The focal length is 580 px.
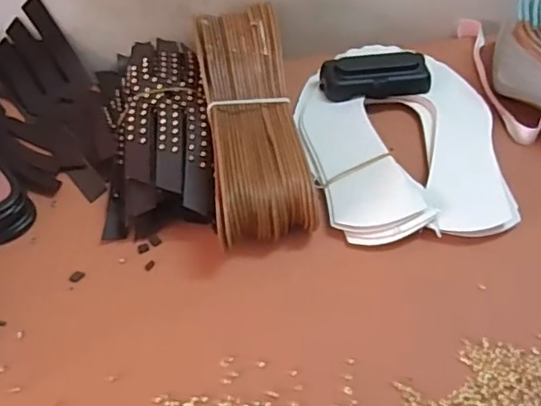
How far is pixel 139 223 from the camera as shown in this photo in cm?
48.3

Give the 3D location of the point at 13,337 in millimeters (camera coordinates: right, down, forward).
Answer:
(-185, 97, 422)

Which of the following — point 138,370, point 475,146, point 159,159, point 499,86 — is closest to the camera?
point 138,370

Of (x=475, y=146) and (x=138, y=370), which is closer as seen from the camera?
(x=138, y=370)

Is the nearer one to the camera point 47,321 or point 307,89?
point 47,321

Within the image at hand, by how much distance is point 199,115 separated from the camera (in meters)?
0.497

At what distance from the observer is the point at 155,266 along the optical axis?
18.32 inches

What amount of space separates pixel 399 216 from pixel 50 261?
0.925ft

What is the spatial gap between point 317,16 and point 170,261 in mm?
319

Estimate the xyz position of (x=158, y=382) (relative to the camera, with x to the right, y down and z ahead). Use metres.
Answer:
(-0.077, 0.124, 0.403)

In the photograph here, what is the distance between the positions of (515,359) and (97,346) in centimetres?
29.7

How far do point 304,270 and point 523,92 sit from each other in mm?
285

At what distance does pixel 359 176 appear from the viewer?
1.651ft

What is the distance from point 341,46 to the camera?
2.142ft

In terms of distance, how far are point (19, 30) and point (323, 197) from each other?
0.335 m

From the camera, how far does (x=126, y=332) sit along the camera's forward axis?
428mm

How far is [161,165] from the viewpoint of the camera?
46.0cm

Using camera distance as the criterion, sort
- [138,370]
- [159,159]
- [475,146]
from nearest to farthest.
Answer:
[138,370] → [159,159] → [475,146]

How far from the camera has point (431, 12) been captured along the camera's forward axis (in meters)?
0.644

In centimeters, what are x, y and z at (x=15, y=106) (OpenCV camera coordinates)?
(-25.3, -9.6, 57.9)

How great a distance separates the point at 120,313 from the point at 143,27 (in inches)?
11.94

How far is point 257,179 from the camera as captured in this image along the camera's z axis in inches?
17.74

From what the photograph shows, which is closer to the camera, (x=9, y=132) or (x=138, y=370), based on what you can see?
(x=138, y=370)
